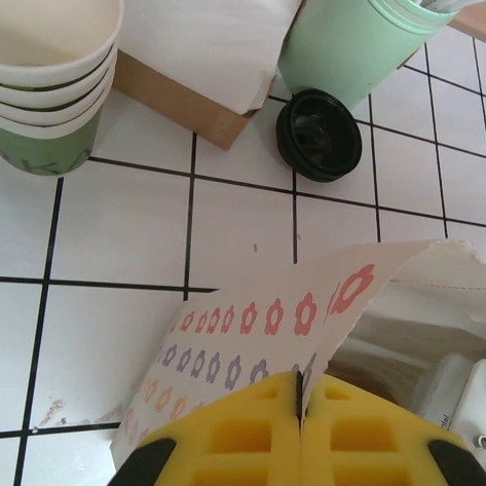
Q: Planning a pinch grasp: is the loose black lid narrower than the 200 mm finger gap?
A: Yes.
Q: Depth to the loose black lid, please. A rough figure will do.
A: About 411 mm.
